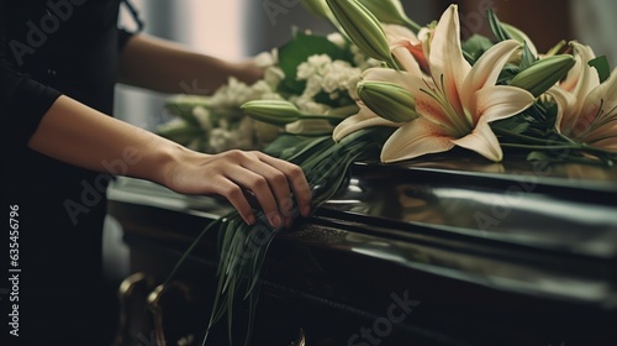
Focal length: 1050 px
Input: the depth at the lily petal near (448, 57)? Report lengths in cm.
Output: 107.3
Input: What distance is the white lily near (449, 99) from the camera at? Report lengths in cm.
Output: 107.4
Input: How far away does point (325, 169) sit from the point where this was shot? Report lengths in cm.
Output: 111.5
Input: Please verify whether the lens is less than 200 centimetres from point (238, 168). Write 1 for yes and 0 for no.
Output: 1
